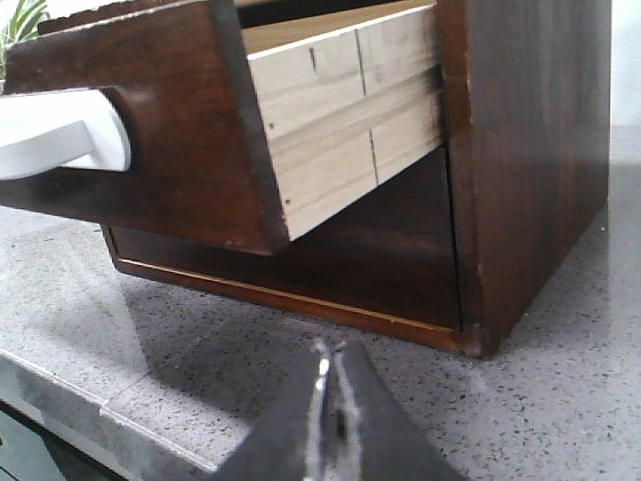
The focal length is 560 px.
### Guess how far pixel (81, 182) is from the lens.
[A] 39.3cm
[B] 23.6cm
[B] 23.6cm

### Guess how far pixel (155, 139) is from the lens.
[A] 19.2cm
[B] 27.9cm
[A] 19.2cm

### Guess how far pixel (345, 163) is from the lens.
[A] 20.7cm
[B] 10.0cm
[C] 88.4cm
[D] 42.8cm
[A] 20.7cm

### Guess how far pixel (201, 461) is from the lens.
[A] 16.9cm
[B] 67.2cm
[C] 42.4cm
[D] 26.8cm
[D] 26.8cm

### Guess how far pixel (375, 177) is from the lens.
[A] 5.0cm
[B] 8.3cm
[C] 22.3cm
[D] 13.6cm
[C] 22.3cm

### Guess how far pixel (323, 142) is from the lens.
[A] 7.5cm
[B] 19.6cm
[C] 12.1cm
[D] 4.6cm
[B] 19.6cm

